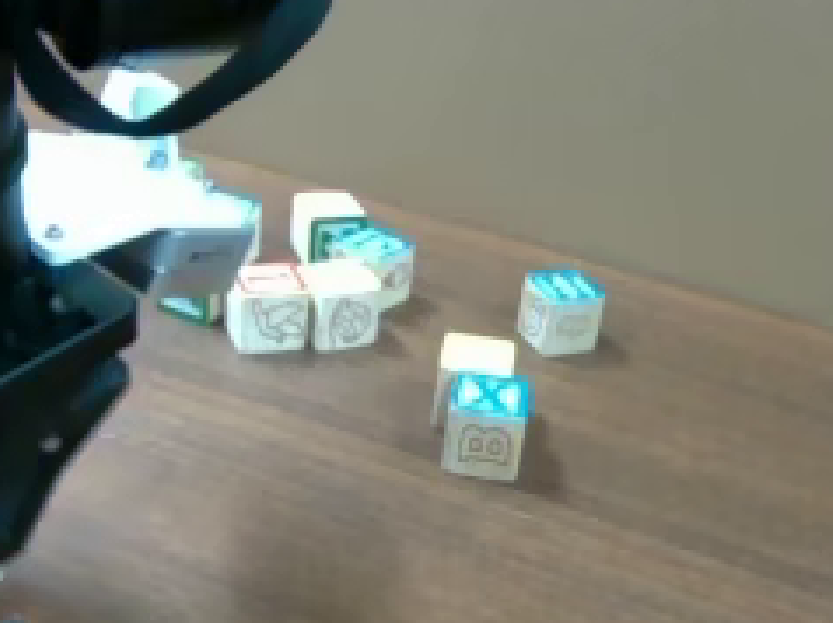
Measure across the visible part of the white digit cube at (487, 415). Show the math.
Real size ~ 4.0 cm
Endpoints: (479, 477), (493, 377)
Size in pixels = sqrt((493 - 479)**2 + (477 - 377)**2) = 101 px
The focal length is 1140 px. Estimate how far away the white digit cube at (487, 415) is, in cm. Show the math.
Depth = focal length * real size / size in pixels = 1140 * 4.0 / 101 = 45.1 cm
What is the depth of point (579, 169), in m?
0.647
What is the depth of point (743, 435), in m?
0.509
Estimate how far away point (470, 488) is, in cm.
43.7
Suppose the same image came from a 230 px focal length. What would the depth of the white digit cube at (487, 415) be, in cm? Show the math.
Depth = focal length * real size / size in pixels = 230 * 4.0 / 101 = 9.1 cm
